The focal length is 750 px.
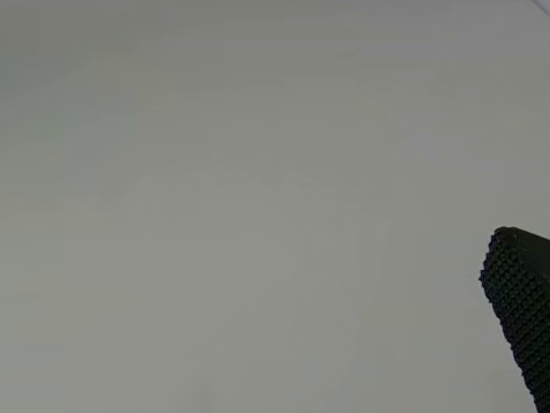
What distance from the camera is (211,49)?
0.526 metres

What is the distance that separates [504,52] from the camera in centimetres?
52.7

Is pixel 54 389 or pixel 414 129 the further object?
pixel 414 129

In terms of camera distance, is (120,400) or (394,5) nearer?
(120,400)

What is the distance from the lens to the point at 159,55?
1.691ft

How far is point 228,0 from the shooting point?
23.14 inches

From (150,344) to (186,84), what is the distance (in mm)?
220

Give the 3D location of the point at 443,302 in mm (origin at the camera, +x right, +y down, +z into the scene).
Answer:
(71, 43, 341)

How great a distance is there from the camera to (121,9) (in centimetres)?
57.7

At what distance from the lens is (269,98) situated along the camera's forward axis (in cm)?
47.3

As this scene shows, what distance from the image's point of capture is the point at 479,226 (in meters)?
0.381

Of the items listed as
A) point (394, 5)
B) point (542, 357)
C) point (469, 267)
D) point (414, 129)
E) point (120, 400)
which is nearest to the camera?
point (542, 357)

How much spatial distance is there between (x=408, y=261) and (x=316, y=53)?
20.7cm

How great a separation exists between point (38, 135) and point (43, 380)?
0.186 meters

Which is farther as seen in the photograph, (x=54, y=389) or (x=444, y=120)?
(x=444, y=120)

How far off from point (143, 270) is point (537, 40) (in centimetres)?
32.8

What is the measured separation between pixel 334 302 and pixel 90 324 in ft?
0.353

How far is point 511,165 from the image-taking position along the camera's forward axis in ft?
1.393

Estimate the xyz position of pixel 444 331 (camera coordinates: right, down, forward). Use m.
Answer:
(0.070, 0.053, 0.329)

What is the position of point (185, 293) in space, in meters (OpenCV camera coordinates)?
(-0.041, 0.039, 0.335)

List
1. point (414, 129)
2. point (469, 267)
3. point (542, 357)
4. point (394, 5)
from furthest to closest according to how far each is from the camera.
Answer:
point (394, 5) > point (414, 129) > point (469, 267) > point (542, 357)

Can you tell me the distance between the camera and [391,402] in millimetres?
296

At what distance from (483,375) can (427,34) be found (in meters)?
0.299
